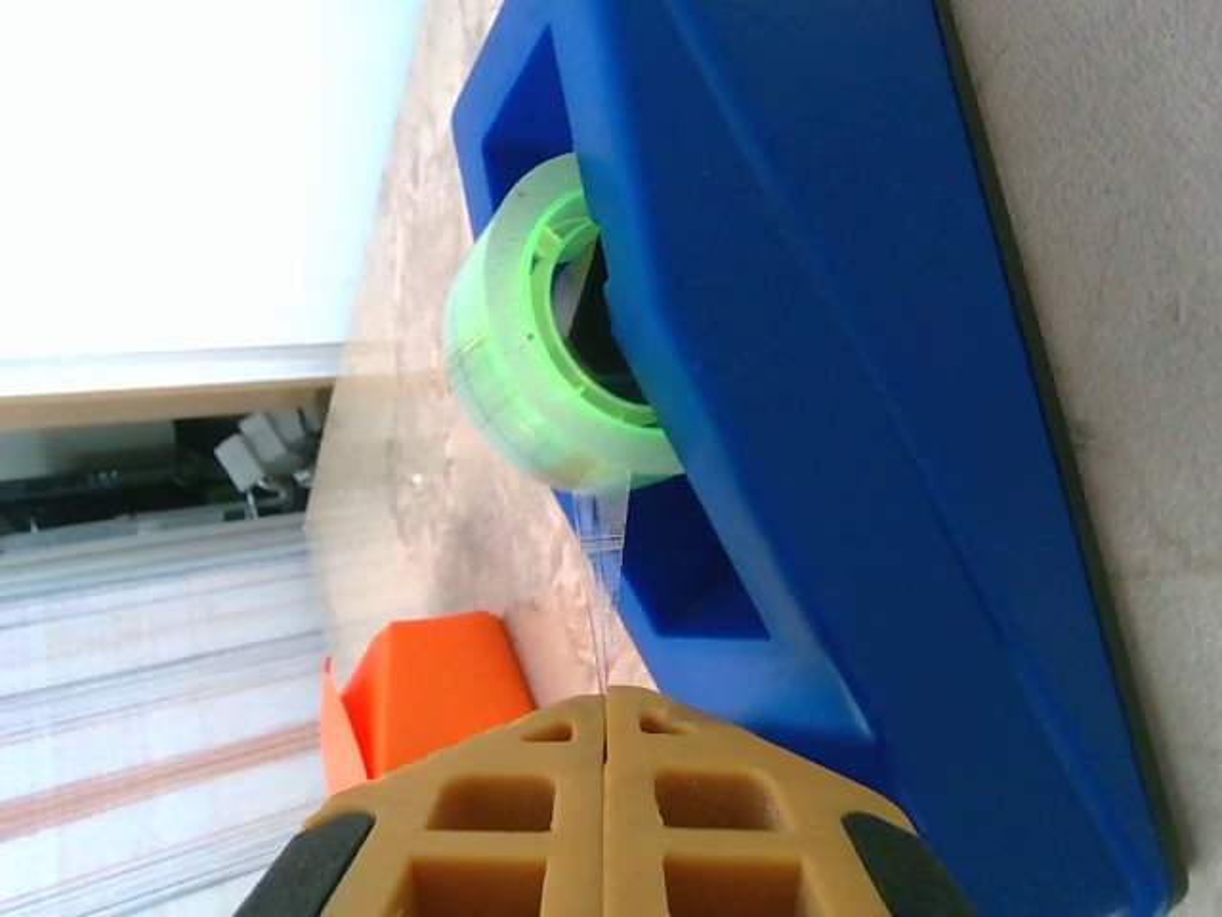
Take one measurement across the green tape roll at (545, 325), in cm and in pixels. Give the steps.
Physical size ≈ 3.9 cm
Edge pixels: (495, 214), (590, 494)
Size in the image = √((590 - 495)² + (494 - 214)²) = 296 px
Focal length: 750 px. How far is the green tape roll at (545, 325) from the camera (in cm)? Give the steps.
Distance from the camera = focal length · physical size / size in the image = 750 · 3.9 / 296 = 9.9 cm
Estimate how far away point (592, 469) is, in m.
0.10
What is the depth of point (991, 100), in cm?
11.8
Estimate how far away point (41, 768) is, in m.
0.75
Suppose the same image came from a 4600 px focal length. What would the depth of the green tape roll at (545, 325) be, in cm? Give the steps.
Distance from the camera = focal length · physical size / size in the image = 4600 · 3.9 / 296 = 60.6 cm
